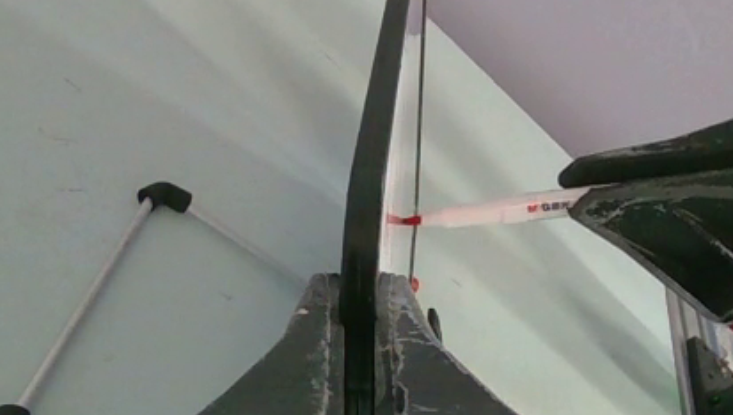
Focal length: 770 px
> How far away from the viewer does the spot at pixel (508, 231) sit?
Around 0.597 m.
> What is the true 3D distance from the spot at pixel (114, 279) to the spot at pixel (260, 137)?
Around 0.155 m.
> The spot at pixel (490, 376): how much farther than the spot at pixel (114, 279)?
Around 0.142 m.
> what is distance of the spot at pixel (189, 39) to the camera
Around 0.459 m.
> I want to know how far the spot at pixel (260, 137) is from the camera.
Around 0.444 m.
